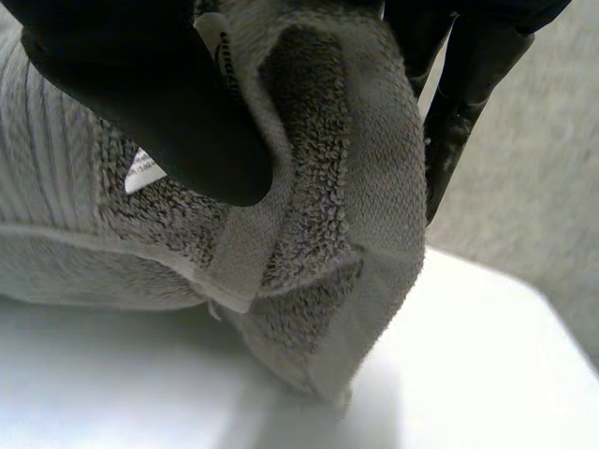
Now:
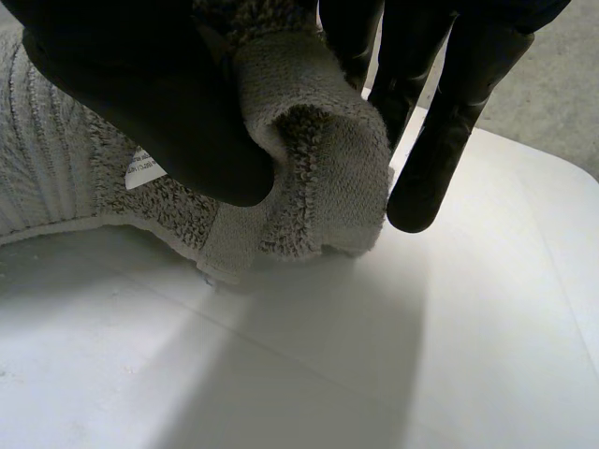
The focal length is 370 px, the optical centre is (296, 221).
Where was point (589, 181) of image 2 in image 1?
[542, 304]
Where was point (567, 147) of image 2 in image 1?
[519, 267]
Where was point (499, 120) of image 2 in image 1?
[456, 244]
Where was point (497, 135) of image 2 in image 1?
[456, 257]
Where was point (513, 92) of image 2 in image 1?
[464, 219]
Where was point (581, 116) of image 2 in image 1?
[527, 241]
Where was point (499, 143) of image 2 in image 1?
[457, 268]
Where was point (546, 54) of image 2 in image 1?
[488, 189]
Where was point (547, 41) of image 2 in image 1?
[488, 179]
